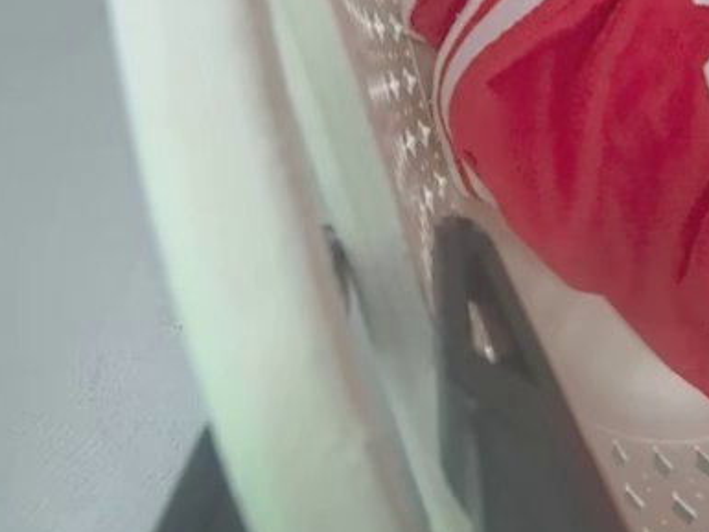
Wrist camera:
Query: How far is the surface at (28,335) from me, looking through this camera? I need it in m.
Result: It's roughly 0.480 m from the lens.
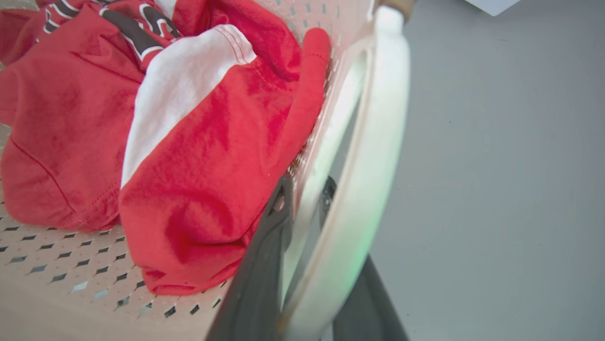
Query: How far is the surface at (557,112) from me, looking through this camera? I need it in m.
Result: It's roughly 0.472 m from the lens.
